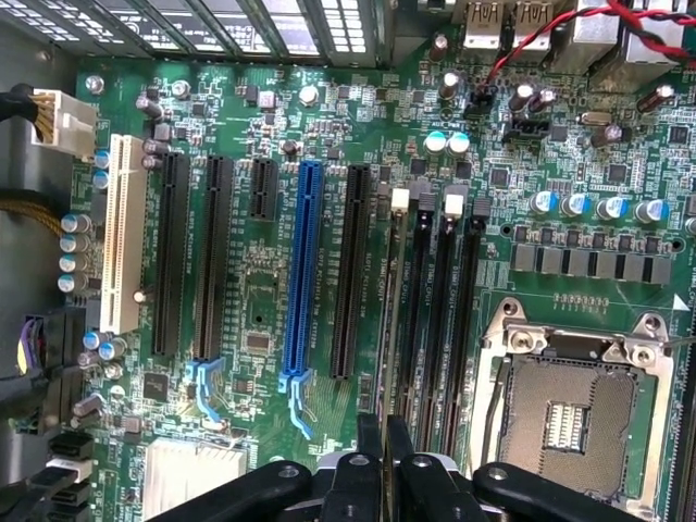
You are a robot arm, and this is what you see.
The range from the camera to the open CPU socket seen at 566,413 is 178mm.
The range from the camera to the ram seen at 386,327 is 185mm.
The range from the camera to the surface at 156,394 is 200mm.
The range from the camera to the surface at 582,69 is 166mm.
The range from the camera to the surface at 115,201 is 181mm.
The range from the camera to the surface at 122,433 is 203mm.
